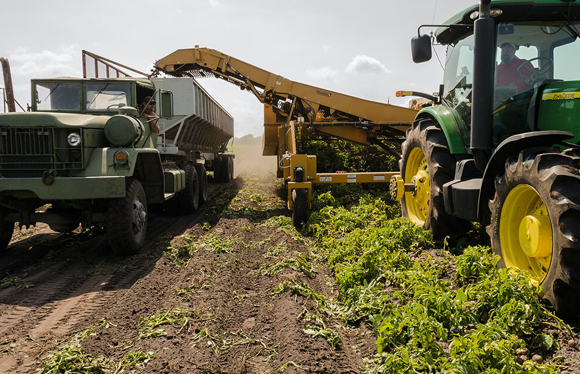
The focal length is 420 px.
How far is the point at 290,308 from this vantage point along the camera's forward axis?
3739 millimetres

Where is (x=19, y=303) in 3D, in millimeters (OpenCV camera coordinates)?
(-2679, 1156, 4247)

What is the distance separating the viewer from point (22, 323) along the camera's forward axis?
3.78m

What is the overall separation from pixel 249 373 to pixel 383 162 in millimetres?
7737

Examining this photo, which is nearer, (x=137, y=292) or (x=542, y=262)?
(x=542, y=262)

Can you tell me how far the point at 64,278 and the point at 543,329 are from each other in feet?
16.1

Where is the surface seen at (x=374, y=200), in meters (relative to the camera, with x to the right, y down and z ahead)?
(1.56, 0.25, 7.72)

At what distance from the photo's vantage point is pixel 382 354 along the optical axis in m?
2.82

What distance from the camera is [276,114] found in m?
11.0

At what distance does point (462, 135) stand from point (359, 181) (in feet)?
8.35

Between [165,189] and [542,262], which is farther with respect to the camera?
[165,189]

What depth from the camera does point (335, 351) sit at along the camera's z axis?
305 cm

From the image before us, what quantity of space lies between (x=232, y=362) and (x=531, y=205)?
8.98 ft

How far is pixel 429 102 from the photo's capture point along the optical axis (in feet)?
32.1

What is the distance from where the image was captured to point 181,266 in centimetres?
540

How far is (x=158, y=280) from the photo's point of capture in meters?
4.84

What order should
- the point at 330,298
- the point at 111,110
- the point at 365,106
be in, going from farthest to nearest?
1. the point at 365,106
2. the point at 111,110
3. the point at 330,298

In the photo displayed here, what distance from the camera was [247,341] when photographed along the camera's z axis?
3.32m

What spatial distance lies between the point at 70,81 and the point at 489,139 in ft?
22.1

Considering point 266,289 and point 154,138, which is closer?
point 266,289

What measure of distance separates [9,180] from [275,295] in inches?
143

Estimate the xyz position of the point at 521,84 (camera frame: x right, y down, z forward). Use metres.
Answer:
(2.40, -1.06, 4.27)

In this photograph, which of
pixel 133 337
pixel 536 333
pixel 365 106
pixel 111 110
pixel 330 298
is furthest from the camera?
pixel 365 106
